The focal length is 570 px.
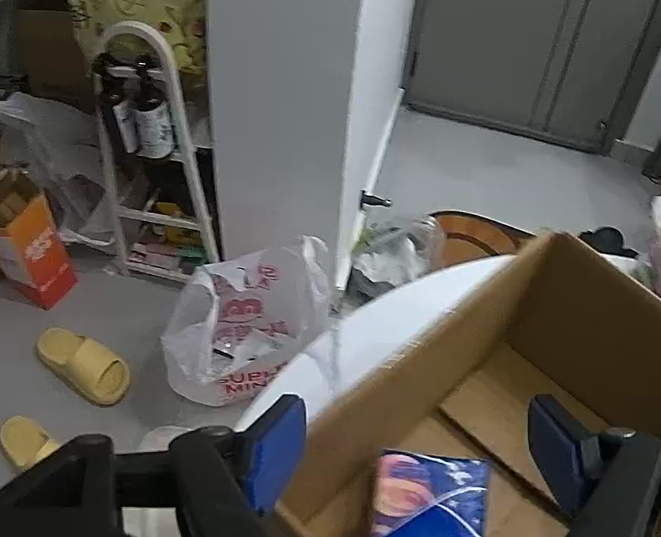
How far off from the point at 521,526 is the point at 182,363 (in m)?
0.678

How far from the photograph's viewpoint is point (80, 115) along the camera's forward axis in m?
1.189

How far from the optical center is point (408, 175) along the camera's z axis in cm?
160.5

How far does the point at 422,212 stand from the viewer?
4.920ft

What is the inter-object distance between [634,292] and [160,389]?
0.998 meters

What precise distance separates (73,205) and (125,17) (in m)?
0.500

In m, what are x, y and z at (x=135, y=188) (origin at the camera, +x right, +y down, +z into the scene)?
(-0.421, -0.168, 1.152)

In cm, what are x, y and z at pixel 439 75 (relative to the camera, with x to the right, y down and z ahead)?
(35.0, -64.7, 177.7)

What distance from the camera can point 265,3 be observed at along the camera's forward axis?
0.777 metres

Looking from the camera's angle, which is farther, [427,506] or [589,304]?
[589,304]

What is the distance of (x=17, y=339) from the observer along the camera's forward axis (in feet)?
3.745

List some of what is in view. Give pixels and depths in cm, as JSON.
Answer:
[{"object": "white round table", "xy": [379, 311], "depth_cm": 36.4}, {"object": "open cardboard box", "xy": [614, 326], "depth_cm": 27.1}, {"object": "blue tissue pack", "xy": [428, 504], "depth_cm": 23.9}]

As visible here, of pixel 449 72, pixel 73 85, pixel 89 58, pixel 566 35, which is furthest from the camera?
pixel 449 72

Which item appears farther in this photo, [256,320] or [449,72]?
[449,72]

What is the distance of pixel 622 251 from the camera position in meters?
1.352

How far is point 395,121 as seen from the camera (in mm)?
1799

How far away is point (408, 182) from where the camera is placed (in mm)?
1582

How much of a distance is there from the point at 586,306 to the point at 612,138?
5.585 feet
